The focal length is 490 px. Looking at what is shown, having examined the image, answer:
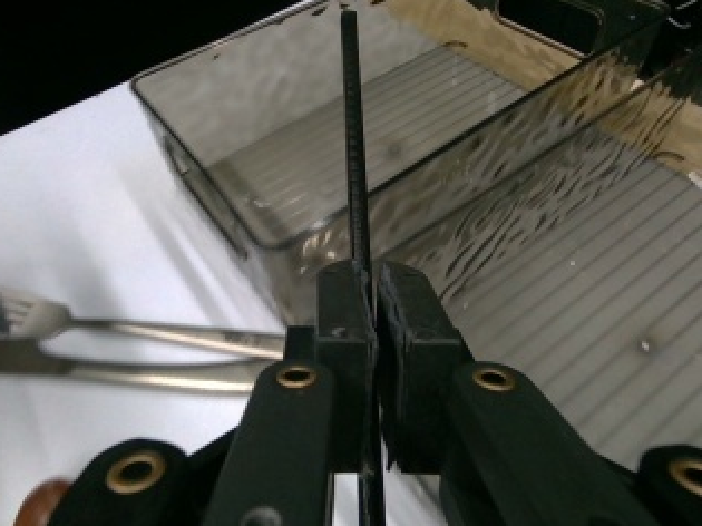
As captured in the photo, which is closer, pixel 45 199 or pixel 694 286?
pixel 694 286

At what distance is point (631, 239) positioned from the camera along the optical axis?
0.271m

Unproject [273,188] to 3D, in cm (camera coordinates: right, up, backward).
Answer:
(-5.1, 4.8, -31.1)

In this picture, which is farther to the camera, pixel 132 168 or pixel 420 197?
pixel 132 168

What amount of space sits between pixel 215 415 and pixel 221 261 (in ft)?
0.300

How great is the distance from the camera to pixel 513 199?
0.714ft

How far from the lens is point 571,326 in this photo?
0.242 m

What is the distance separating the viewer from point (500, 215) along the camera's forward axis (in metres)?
0.220

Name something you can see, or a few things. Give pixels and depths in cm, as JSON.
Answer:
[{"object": "metal fork", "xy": [143, 330], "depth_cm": 25.0}]

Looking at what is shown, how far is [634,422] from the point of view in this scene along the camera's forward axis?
21.3 centimetres

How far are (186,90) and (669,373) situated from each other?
0.291m

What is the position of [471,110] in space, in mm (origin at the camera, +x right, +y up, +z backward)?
(83, 106, -343)

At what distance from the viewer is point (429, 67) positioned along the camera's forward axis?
37.7cm

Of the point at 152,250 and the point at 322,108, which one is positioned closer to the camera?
the point at 152,250

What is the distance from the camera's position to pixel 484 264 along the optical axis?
0.825 feet

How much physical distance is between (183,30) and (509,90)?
37.5 centimetres

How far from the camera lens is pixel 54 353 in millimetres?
247

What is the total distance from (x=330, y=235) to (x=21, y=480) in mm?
182
